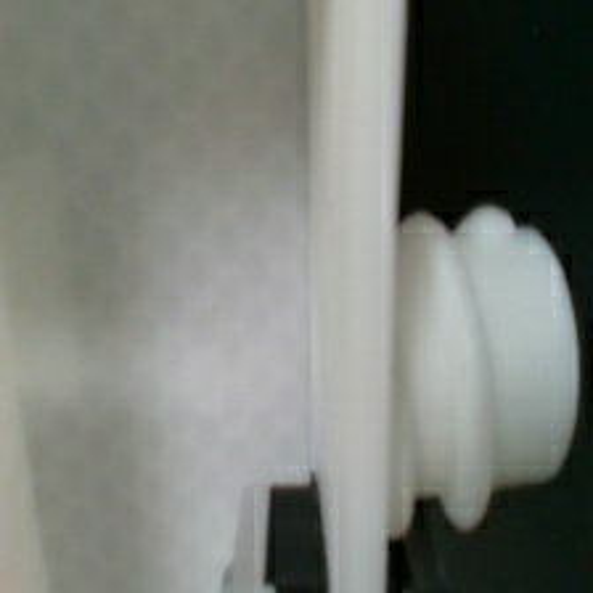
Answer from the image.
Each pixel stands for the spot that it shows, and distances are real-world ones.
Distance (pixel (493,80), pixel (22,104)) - 8.5 cm.
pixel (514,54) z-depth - 8.4 cm.
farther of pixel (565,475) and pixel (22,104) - Pixel (565,475).
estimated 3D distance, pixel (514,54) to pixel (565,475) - 6.1 cm.
